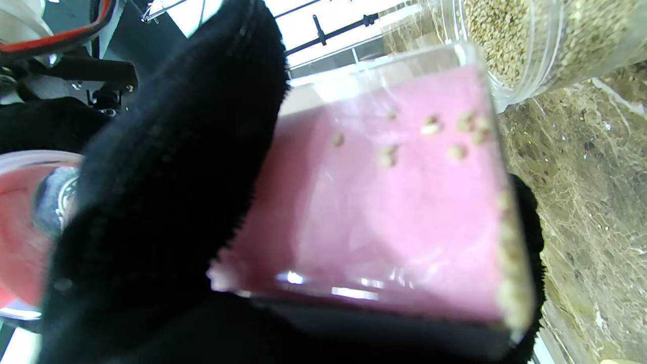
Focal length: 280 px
1. Please identify which of the grain jar near (510,40) and pixel (552,287) is nearest the camera.
The grain jar near (510,40) is in front.
2. Of pixel (625,136) and pixel (44,110), which lies nearer to the camera?
Pixel (44,110) is closer.
3. Pixel (331,46) or pixel (80,69): which one is nearer the camera?
Pixel (80,69) is the nearer one.
4. Find the depth of pixel (629,303).
That's 21.5cm.
5. For this image, determine the depth of pixel (512,44).
Around 12.3cm.
